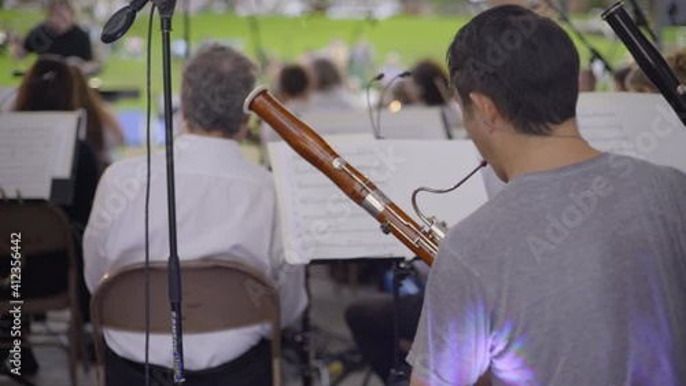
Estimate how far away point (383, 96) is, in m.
3.600
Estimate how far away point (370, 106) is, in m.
3.094
